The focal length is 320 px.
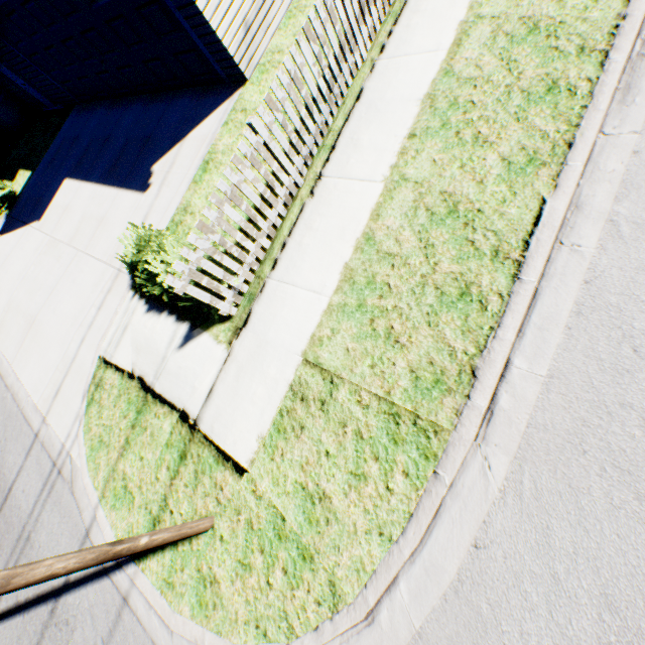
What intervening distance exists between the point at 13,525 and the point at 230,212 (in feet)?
22.9

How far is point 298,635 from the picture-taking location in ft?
10.3

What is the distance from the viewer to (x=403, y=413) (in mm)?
3348

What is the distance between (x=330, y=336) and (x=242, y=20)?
7.03m

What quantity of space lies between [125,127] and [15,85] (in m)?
9.27

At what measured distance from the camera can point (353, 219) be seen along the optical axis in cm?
446

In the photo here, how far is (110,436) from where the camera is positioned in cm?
532

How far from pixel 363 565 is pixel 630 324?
328 centimetres

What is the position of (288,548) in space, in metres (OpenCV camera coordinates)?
(-0.36, 2.42, 3.45)

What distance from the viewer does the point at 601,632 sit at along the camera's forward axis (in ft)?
7.70

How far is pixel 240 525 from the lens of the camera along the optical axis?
3.78m

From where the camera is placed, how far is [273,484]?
3754 mm

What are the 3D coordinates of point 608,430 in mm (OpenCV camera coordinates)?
(2376, 901, 2682)

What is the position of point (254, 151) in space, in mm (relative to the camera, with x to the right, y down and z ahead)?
(-922, -2315, 4371)

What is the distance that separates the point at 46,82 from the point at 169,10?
9.25 metres

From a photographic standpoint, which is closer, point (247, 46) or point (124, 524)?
point (124, 524)

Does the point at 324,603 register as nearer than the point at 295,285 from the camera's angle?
Yes

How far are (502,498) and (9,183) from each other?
19.2 m

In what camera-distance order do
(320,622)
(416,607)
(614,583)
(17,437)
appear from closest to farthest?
1. (614,583)
2. (416,607)
3. (320,622)
4. (17,437)

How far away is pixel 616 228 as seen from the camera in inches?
122

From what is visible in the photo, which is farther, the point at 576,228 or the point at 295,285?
the point at 295,285

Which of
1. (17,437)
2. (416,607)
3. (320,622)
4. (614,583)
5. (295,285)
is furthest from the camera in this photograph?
(17,437)

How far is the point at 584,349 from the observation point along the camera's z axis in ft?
9.61
